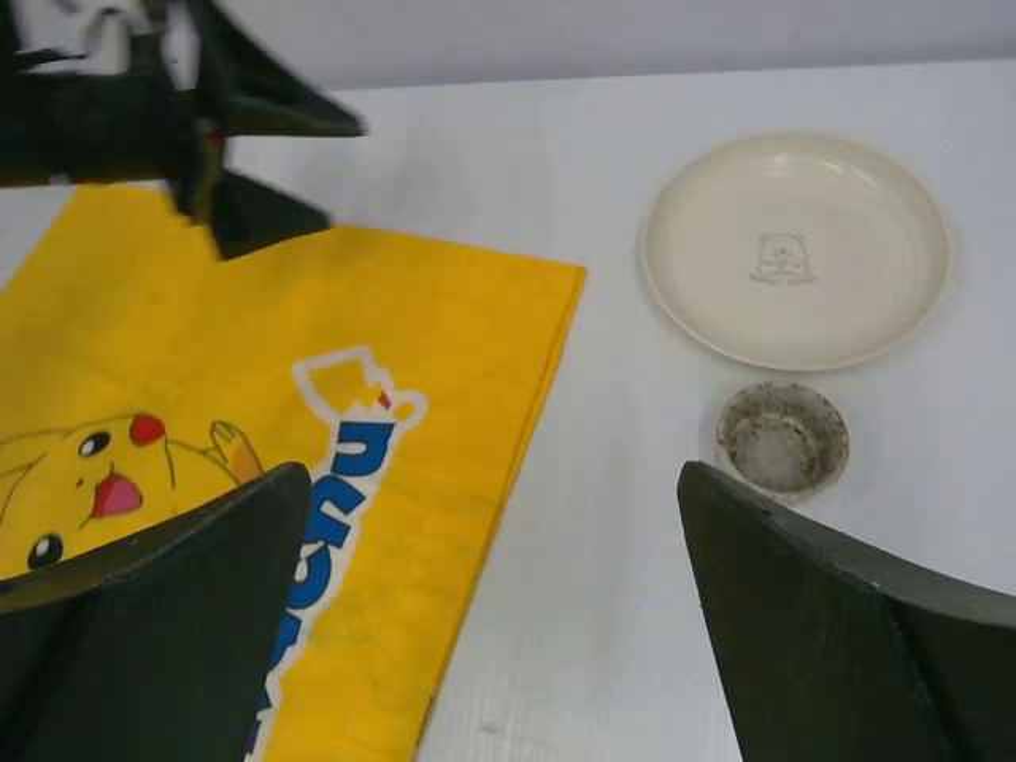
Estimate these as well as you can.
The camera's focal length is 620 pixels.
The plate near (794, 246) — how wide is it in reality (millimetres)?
200 mm
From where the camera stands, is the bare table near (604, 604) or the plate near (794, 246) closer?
the bare table
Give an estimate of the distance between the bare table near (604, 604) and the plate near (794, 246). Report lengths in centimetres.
28.3 cm
